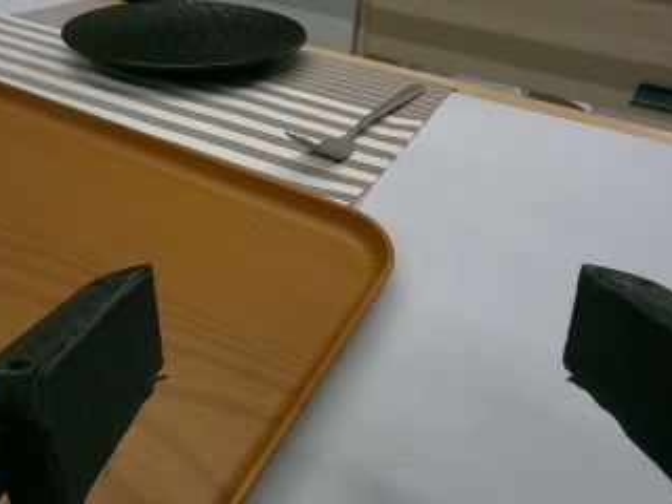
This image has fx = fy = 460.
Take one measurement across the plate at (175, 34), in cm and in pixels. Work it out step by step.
Physical span ≈ 20.3 cm
Edge pixels: (61, 35), (305, 35)
Span in the image = 305 − 61 = 244 px
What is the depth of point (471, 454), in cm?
14.5
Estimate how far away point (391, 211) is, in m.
0.25
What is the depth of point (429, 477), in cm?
13.8
